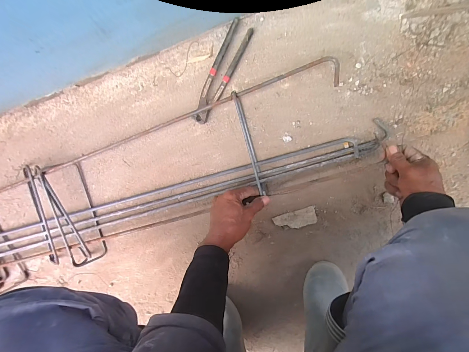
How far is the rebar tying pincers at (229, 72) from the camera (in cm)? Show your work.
Edge pixels: (240, 18), (194, 118)
Physical size ≈ 23.2 cm
Size in pixels = sqrt((240 - 194)^2 + (118 - 18)^2) = 110 px
Focal length ≈ 240 px
Depth = focal length * physical size / size in pixels = 240 * 23.2 / 110 = 50.6 cm
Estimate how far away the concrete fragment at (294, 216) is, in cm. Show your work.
Edge pixels: (275, 225), (316, 213)
Physical size ≈ 9.9 cm
Size in pixels = sqrt((316 - 275)^2 + (225 - 213)^2) = 43 px
Depth = focal length * physical size / size in pixels = 240 * 9.9 / 43 = 55.3 cm
